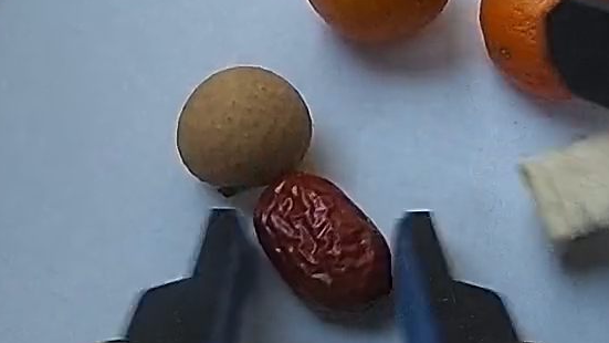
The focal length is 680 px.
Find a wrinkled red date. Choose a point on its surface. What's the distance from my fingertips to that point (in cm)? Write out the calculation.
Where the fingertips would meet: pixel (312, 249), depth ≈ 13.1 cm
Wrinkled red date: pixel (324, 262), depth ≈ 11.3 cm
Ahead = object depth − fingertip depth = 11.3 − 13.1 = -1.8 cm
Right of the fingertips ≈ 0.2 cm
Down from the fingertips ≈ -0.2 cm
Distance = √(ahead² + right² + down²) = √((-1.8)² + 0.2² + (-0.2)²) = 1.8 cm
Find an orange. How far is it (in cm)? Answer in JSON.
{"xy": [528, 13], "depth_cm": 12.7}
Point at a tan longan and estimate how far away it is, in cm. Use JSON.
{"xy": [245, 124], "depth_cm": 12.0}
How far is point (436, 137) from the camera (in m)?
0.140
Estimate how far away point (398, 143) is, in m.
0.140
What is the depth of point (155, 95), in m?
0.146
